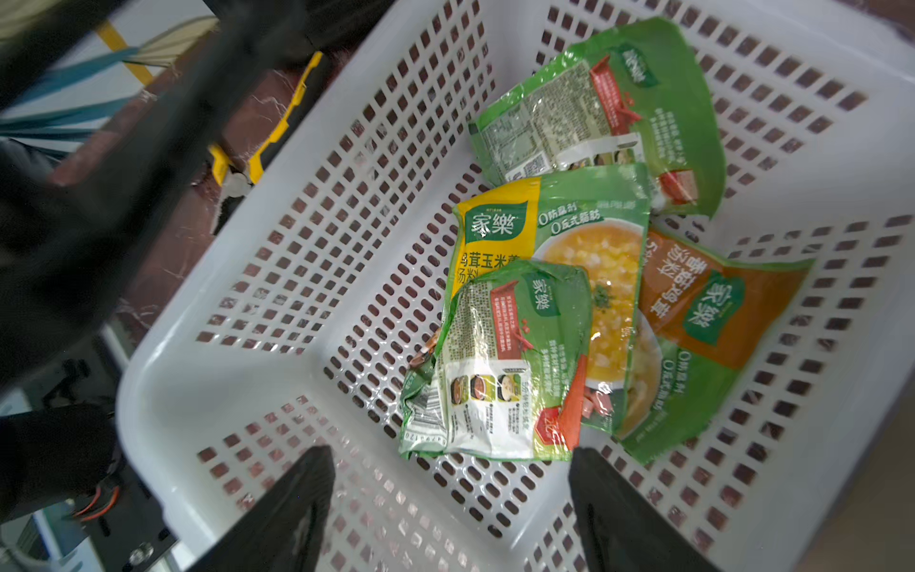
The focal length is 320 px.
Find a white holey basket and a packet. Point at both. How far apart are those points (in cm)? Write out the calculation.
White holey basket: at (303, 311), depth: about 22.2 cm
Packet: at (503, 368), depth: about 21.3 cm
Difference in the image plane: about 14.1 cm
Depth difference = 22.2 - 21.3 = 0.9 cm
Total distance = sqrt(difference in the image plane^2 + depth difference^2) = sqrt(14.1^2 + 0.9^2) = 14.1 cm
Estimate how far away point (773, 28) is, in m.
0.153
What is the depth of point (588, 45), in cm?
20.0
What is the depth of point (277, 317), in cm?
20.8
